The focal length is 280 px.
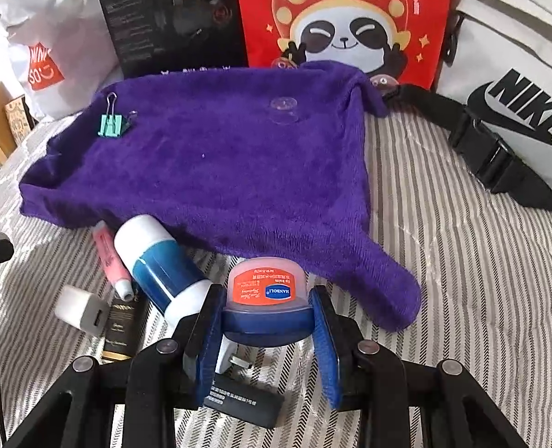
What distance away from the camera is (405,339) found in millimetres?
146

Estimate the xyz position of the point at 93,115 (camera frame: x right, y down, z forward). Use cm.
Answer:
(-23.6, -14.1, 29.2)

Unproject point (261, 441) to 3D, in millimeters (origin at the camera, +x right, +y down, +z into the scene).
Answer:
(-7, 117, 119)

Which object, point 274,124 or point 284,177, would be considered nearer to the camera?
point 284,177

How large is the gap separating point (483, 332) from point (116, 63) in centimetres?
55.3

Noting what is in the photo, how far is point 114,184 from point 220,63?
21.2cm

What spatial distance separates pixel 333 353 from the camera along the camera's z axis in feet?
0.236

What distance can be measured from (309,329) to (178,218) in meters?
0.109

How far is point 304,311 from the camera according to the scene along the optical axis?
0.098m

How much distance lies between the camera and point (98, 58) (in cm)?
31.6

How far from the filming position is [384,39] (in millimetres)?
240

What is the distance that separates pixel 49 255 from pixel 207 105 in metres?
0.236

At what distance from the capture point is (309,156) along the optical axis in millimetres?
236

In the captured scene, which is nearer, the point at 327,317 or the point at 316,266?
the point at 327,317

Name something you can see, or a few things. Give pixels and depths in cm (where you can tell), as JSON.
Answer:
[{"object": "orange lid", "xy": [267, 299], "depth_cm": 10.3}, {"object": "white Nike pouch", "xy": [538, 111]}, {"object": "black adapter", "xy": [244, 402], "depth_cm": 12.5}, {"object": "dark gold-lettered tube", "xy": [121, 322], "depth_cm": 15.5}, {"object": "clear small cap", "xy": [283, 111]}]

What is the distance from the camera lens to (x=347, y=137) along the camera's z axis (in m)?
0.216

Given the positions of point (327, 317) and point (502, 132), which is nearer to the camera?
point (327, 317)

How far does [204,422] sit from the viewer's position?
0.414 feet
